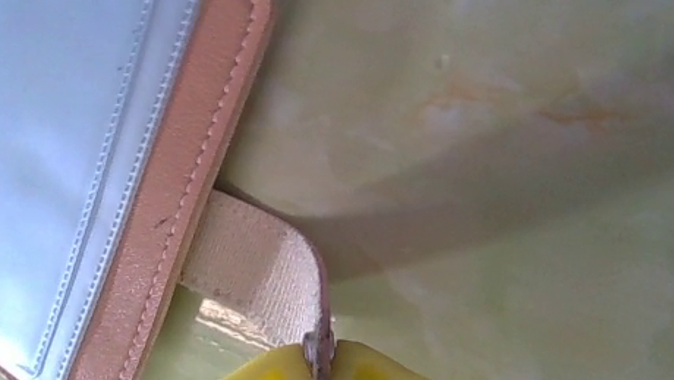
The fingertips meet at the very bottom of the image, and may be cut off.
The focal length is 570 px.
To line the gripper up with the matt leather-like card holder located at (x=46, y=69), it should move 5.7 centimetres to the left and 3.8 centimetres up.
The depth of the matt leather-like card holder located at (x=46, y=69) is 12.0 centimetres.
